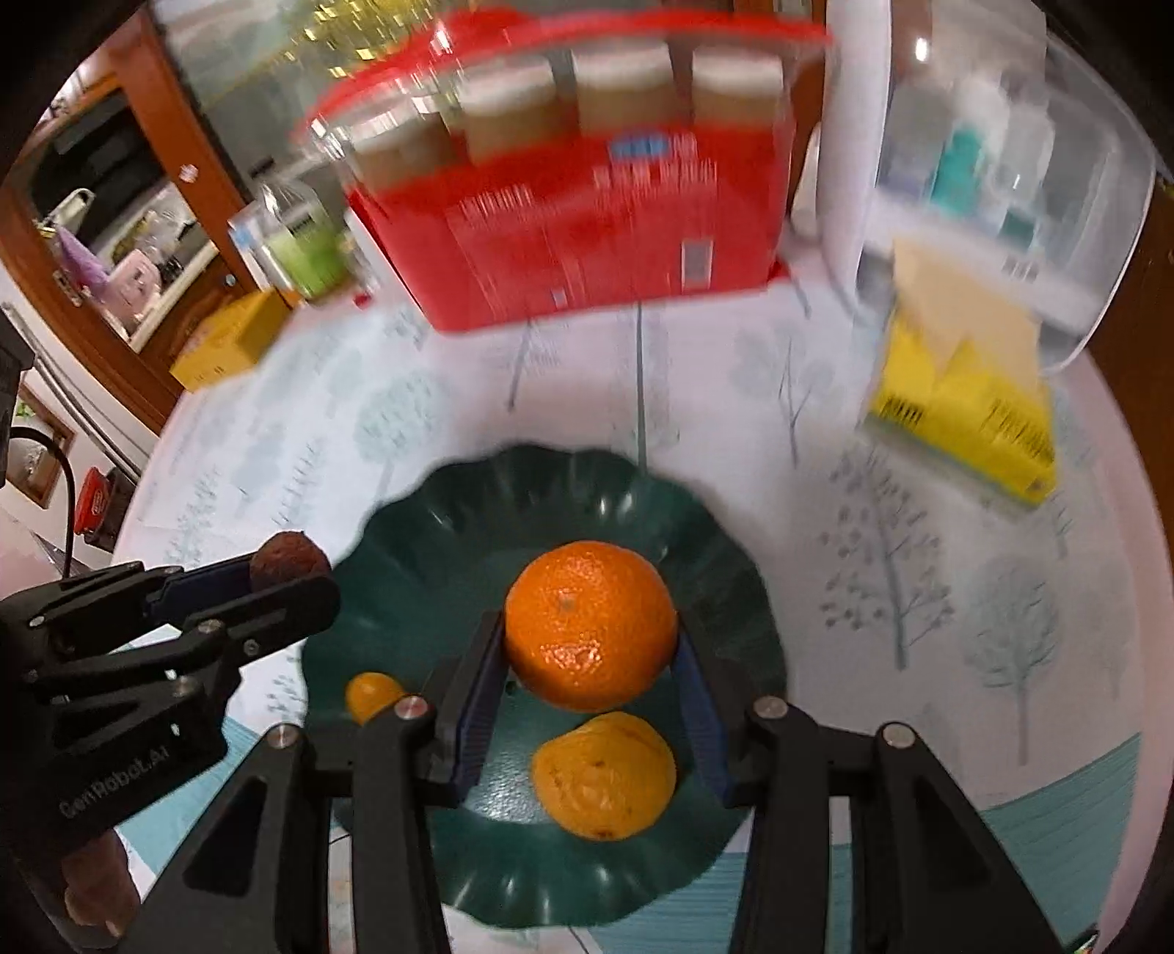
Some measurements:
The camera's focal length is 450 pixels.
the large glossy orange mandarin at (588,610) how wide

roughly 4.3cm

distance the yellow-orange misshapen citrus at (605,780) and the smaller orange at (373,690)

roughly 11.6cm

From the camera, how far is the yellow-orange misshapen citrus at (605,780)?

roughly 13.4cm

